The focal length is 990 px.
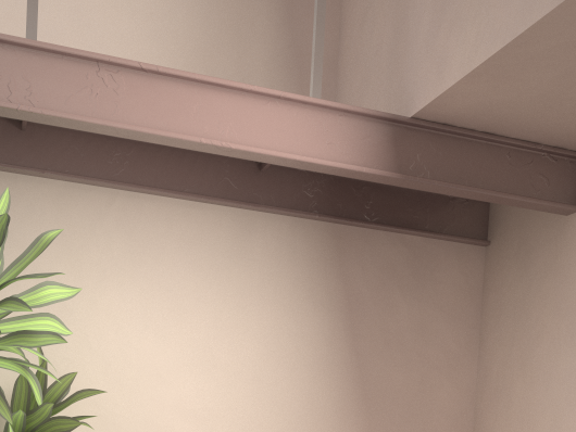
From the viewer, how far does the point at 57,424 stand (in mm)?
3358

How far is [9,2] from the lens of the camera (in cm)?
408

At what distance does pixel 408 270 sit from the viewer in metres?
4.22

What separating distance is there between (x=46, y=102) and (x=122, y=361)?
1.03 metres

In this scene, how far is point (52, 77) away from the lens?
127 inches

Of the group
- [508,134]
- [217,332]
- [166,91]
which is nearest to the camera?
[166,91]

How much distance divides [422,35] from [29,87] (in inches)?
49.3

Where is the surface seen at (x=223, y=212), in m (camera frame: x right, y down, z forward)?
(-0.25, -0.01, 4.04)

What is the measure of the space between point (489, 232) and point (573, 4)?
1781 millimetres

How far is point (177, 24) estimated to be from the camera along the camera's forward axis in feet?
13.9

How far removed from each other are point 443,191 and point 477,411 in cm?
109

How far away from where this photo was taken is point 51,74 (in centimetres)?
324

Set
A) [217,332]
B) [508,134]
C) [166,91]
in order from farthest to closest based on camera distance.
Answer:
[217,332] → [508,134] → [166,91]

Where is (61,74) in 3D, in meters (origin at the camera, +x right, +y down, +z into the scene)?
(-0.66, -0.39, 3.25)

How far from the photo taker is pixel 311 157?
11.1 feet

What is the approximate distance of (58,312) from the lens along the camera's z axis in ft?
12.4

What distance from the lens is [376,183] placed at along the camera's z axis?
13.9 feet

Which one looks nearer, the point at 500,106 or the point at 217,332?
the point at 500,106

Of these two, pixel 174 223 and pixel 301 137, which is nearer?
pixel 301 137

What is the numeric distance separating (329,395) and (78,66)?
1547 mm

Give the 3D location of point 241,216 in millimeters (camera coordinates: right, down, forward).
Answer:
(-178, 8, 4058)

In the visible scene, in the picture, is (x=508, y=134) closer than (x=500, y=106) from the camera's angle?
No

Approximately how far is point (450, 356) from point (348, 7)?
4.73ft
